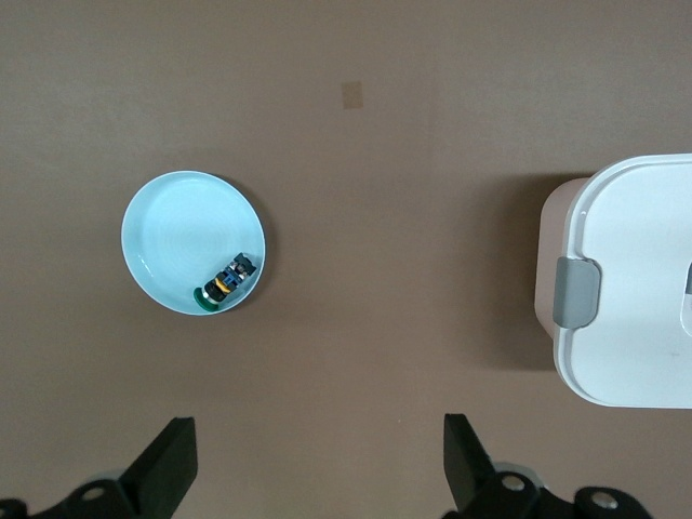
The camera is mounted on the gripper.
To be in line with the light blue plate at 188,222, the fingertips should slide 19.7 centimetres left.
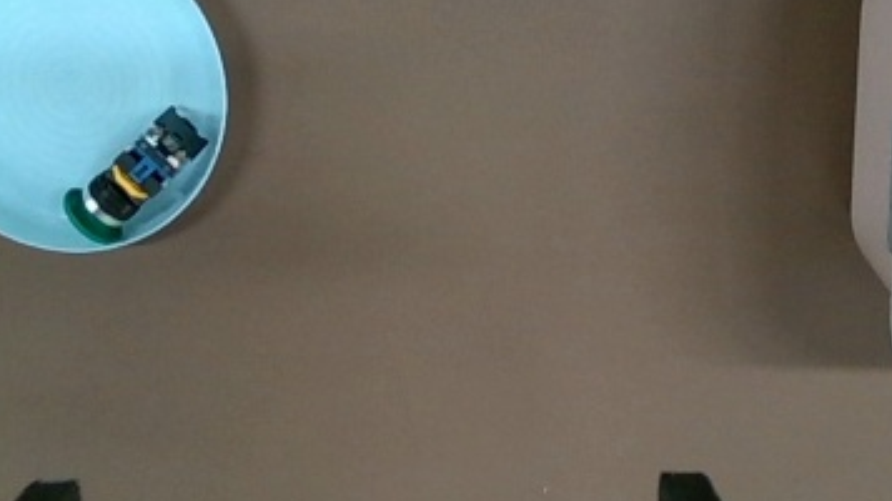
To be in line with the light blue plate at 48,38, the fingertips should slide 20.8 centimetres left.
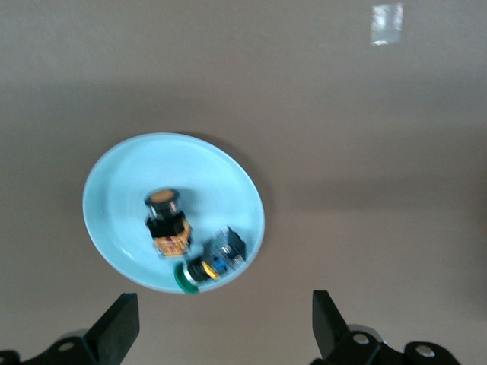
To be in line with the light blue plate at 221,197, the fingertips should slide 1.6 centimetres left.
